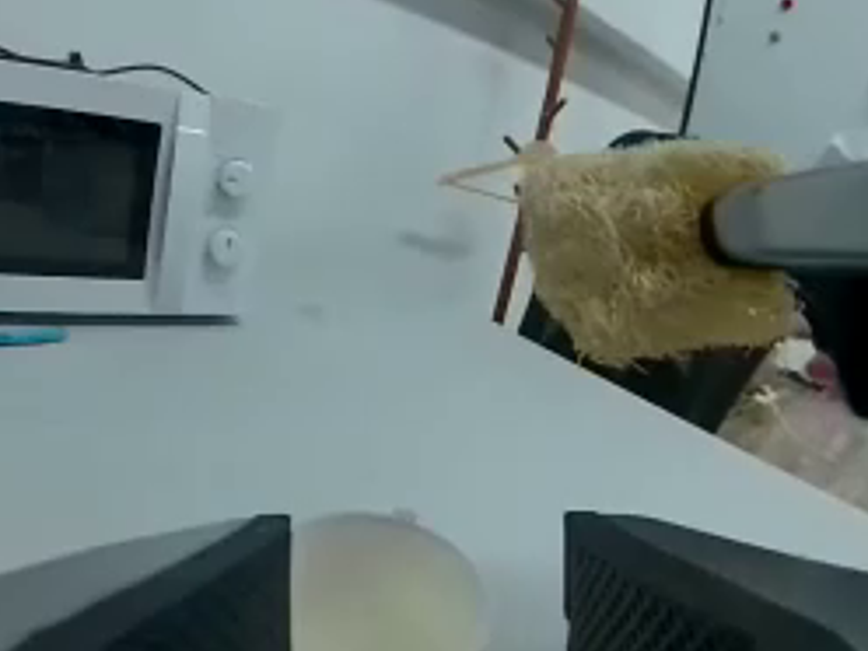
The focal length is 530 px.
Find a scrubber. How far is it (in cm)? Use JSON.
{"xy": [642, 257], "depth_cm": 15.3}
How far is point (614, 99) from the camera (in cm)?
162.0
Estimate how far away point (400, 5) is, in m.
1.106
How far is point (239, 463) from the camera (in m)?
0.345
